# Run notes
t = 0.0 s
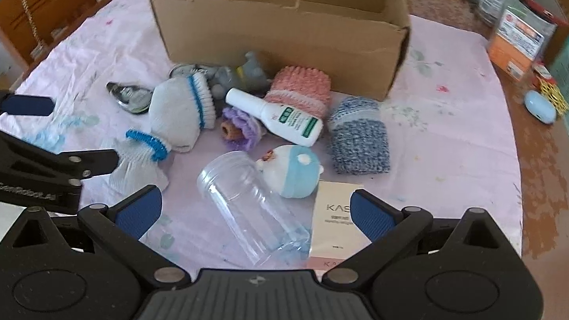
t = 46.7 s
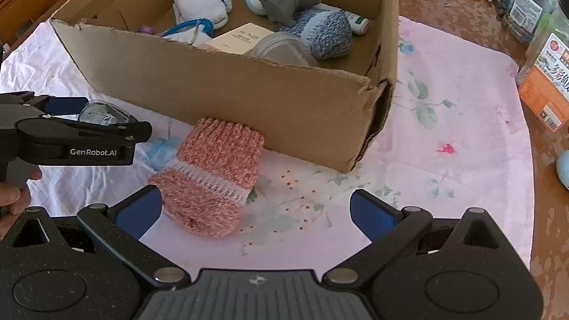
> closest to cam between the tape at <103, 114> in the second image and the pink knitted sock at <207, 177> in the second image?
pink knitted sock
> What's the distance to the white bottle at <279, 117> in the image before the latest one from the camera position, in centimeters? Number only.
25.8
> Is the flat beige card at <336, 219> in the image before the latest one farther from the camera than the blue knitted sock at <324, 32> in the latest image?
no
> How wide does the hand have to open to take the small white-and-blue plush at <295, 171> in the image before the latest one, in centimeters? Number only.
4.7
